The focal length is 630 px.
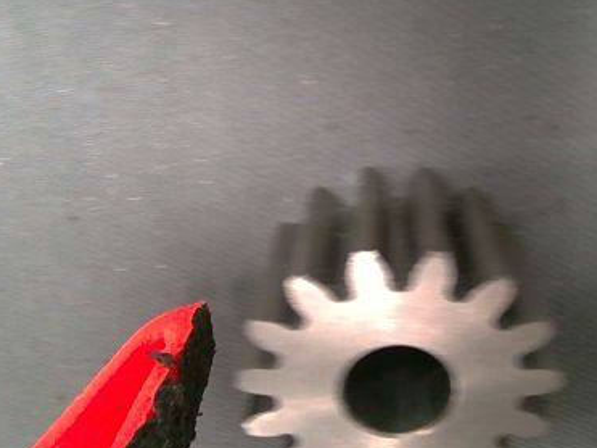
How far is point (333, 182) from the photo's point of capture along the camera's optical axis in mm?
100

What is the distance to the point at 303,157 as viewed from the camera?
0.323 feet

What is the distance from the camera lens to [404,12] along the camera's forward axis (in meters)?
0.09

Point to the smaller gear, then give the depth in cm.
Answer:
[401,376], 9.3 cm

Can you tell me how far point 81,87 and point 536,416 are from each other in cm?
8.1

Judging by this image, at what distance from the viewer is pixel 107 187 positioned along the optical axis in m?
0.10

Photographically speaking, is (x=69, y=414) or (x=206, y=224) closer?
(x=69, y=414)

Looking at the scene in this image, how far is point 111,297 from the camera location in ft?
0.37

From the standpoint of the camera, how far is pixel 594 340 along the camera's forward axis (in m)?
0.11

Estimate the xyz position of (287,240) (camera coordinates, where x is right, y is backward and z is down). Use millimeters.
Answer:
(-2, -104, 3)

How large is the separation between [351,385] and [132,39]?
5.9cm

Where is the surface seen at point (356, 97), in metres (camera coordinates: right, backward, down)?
(0.009, -0.093, -0.019)

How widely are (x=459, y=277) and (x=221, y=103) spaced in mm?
44

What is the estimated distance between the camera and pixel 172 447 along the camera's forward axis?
0.274 ft

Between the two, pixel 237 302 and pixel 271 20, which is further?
pixel 237 302

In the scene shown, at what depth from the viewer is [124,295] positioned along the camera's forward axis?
113 millimetres

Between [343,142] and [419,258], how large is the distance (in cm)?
2.7

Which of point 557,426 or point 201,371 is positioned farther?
point 557,426
